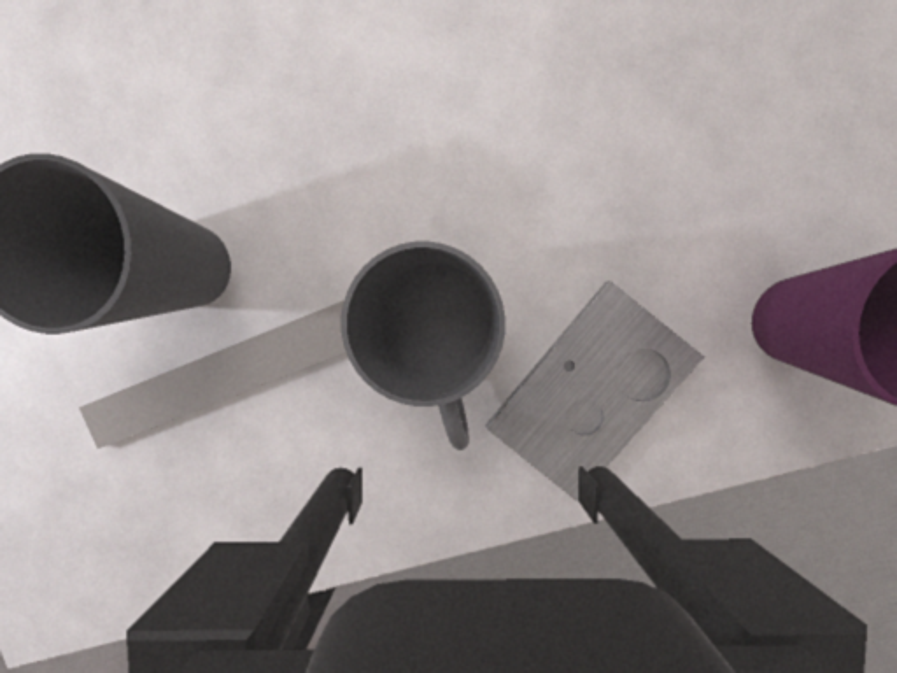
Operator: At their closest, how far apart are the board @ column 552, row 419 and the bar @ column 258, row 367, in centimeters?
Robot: 10.4 cm.
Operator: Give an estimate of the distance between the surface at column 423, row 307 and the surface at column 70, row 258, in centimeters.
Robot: 21.2 cm.
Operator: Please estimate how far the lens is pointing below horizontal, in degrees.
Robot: 84 deg.
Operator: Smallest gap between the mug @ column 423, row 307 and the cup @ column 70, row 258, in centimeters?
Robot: 9.9 cm.
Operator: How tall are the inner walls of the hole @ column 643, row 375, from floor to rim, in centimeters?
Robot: 0.6 cm.
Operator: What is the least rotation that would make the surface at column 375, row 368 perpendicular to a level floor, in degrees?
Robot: 0 deg.
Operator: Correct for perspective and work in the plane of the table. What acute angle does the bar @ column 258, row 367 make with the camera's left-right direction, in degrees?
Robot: 21 deg.
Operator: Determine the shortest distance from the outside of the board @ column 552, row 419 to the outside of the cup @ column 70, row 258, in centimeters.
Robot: 20.9 cm.
